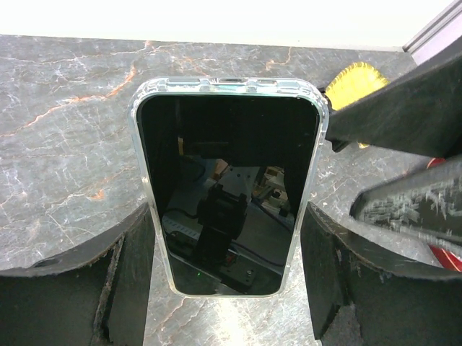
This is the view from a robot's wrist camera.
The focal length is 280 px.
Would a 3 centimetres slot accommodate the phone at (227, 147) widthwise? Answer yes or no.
No.

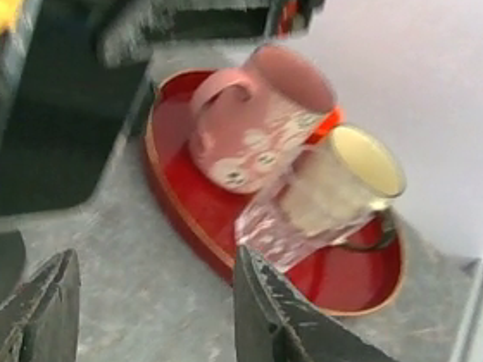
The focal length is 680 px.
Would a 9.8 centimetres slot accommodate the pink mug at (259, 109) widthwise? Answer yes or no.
No.

